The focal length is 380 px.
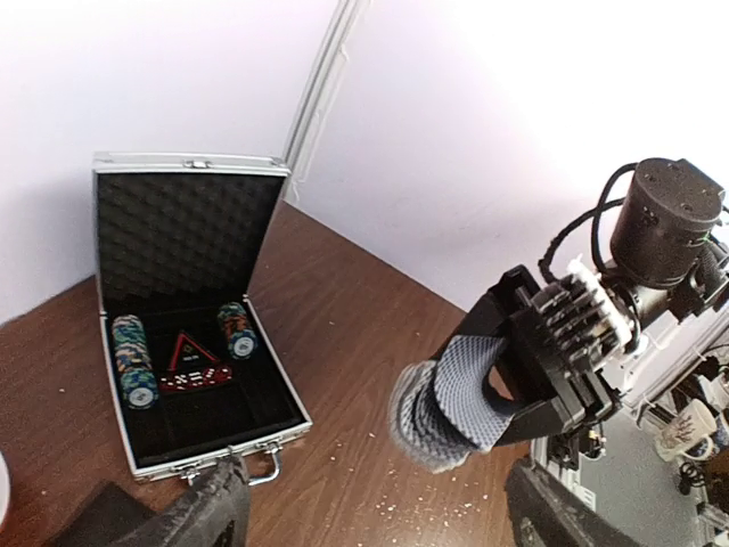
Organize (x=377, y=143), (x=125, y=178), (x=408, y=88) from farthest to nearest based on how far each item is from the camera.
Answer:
(x=377, y=143) > (x=408, y=88) > (x=125, y=178)

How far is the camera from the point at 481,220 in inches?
29.20

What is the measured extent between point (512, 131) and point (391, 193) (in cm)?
28.4

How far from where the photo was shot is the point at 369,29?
2.171 ft

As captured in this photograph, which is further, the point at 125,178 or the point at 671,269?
the point at 125,178

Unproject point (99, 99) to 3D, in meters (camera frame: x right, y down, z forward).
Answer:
(-0.324, -0.218, 0.334)

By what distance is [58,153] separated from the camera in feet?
1.052

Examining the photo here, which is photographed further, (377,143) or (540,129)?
(377,143)

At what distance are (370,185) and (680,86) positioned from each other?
0.666 metres

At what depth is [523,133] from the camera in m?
0.638

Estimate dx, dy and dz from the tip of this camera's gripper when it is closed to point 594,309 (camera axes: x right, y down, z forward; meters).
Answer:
(0.077, -0.044, 0.029)

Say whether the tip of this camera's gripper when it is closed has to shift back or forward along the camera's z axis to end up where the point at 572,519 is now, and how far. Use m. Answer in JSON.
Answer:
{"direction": "back", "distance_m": 0.034}

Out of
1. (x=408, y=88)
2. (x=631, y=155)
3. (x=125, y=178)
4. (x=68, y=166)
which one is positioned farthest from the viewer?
(x=408, y=88)

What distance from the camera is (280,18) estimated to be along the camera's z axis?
52.2cm

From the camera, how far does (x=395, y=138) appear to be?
74.4 cm

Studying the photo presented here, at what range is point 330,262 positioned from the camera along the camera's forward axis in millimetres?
719

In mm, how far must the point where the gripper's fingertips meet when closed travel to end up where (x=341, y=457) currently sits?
367

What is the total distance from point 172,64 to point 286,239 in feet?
1.284

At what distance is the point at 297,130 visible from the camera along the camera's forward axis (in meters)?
0.789

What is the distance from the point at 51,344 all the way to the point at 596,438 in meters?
0.895

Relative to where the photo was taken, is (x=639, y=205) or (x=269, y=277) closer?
(x=639, y=205)

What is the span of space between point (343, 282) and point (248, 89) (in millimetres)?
385

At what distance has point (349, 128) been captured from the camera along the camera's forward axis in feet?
2.543

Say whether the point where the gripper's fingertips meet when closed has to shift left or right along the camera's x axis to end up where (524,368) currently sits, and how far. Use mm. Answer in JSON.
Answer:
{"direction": "right", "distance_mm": 86}

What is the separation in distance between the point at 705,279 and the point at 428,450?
24.0 centimetres

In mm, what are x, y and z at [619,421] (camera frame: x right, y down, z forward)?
(539, 300, 695)

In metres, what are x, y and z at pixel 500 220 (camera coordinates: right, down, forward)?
(0.248, -0.128, 0.726)
